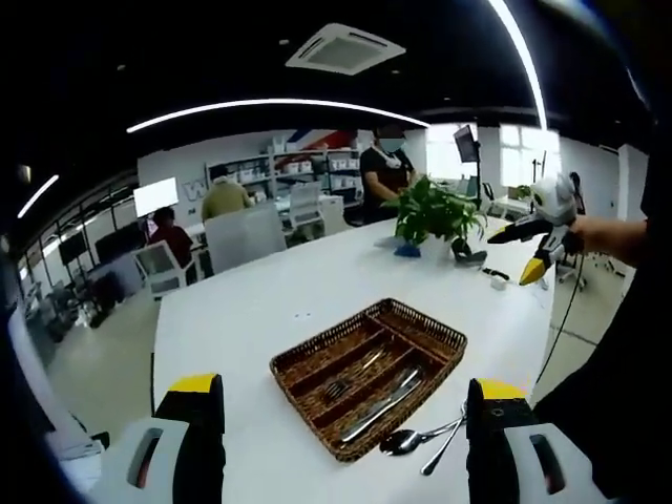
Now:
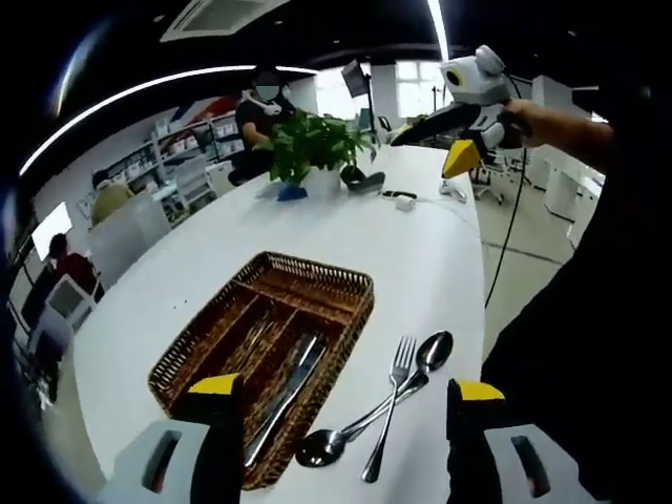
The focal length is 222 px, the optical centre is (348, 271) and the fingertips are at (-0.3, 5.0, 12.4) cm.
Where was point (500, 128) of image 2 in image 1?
[562, 249]
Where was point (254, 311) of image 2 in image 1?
[377, 339]
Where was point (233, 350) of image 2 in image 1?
[351, 362]
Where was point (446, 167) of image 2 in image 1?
[524, 276]
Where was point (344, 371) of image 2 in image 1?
[431, 396]
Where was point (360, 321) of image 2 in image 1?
[451, 367]
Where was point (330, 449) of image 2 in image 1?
[407, 444]
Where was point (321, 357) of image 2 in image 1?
[420, 383]
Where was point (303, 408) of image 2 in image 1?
[398, 413]
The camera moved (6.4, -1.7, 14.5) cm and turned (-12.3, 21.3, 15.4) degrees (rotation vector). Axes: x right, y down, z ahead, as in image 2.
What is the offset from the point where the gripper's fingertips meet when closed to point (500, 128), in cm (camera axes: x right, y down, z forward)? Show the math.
Same point in image 1: (562, 249)
Lens distortion: too large to triangulate
Depth ≈ 15.2 cm
Right of the camera ≈ 15.7 cm
Down from the camera ≈ -14.7 cm
Offset = (right, down, depth) − fingertips = (15.7, -14.7, 15.2) − (-0.3, 5.0, 12.4) = (16.0, -19.7, 2.8) cm
Would closing now pinch that exact spot? no
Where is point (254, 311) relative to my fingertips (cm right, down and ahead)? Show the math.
Same point in image 1: (377, 339)
Lens distortion: too large to triangulate
Depth ≈ 34.2 cm
Right of the camera ≈ -15.6 cm
Down from the camera ≈ 6.6 cm
Offset = (right, down, depth) − fingertips = (-15.6, 6.6, 34.2) − (-0.3, 5.0, 12.4) = (-15.3, 1.6, 21.8) cm
Would closing now pinch that exact spot? no
